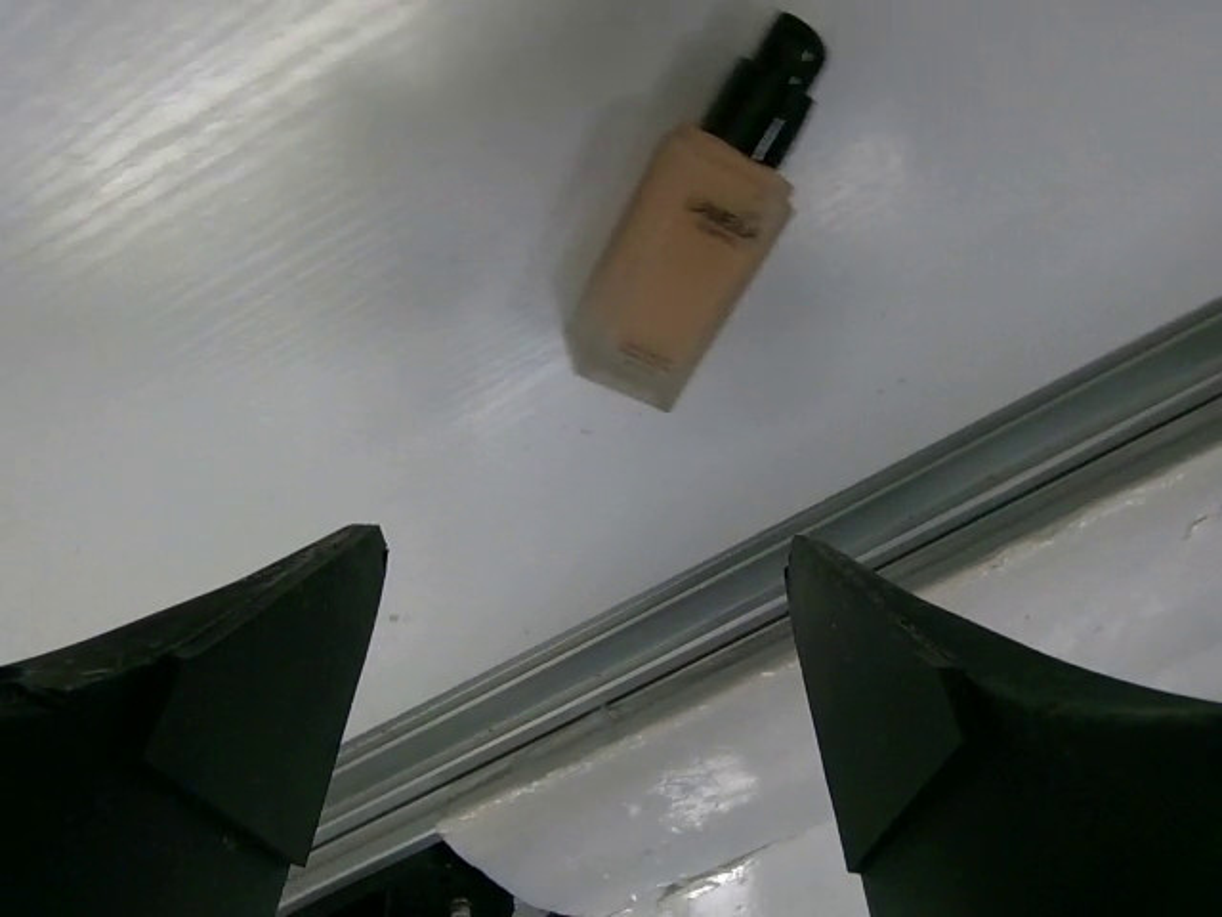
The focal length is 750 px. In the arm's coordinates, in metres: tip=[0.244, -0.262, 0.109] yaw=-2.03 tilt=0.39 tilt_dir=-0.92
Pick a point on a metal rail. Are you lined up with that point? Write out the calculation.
Metal rail: pixel (886, 512)
Where the gripper would land: (537, 360)
Gap right in the picture ≈ 0.136 m
Gap up in the picture ≈ -0.076 m
Picture right, in the arm's axes = (cos(yaw), sin(yaw)) = (cos(-2.03), sin(-2.03)) = (-0.443, -0.896)
Picture up, in the arm's axes = (-sin(yaw), cos(yaw)) = (0.896, -0.443)
Move = gap right × picture right + gap up × picture up = 0.136 × (-0.443, -0.896) + (-0.076) × (0.896, -0.443) = (-0.128, -0.088) m
Target = tip + move = (0.244, -0.262) + (-0.128, -0.088) = (0.116, -0.350) m
Length of the move = √((-0.128)² + (-0.088)²) = 0.155 m
Lined up (within 0.02 m)? 0.155 ≥ 0.02, so no
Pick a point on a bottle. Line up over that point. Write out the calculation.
Bottle: pixel (682, 258)
Where the gripper would land: (537, 360)
Gap right in the picture ≈ 0.036 m
Gap up in the picture ≈ 0.038 m
Picture right, in the arm's axes = (cos(yaw), sin(yaw)) = (cos(-2.03), sin(-2.03)) = (-0.443, -0.896)
Picture up, in the arm's axes = (-sin(yaw), cos(yaw)) = (0.896, -0.443)
Move = gap right × picture right + gap up × picture up = 0.036 × (-0.443, -0.896) + 0.038 × (0.896, -0.443) = (0.018, -0.049) m
Target = tip + move = (0.244, -0.262) + (0.018, -0.049) = (0.262, -0.311) m
Length of the move = √(0.018² + (-0.049)²) = 0.052 m
Lined up already (within 0.02 m)? 0.052 ≥ 0.02, so no
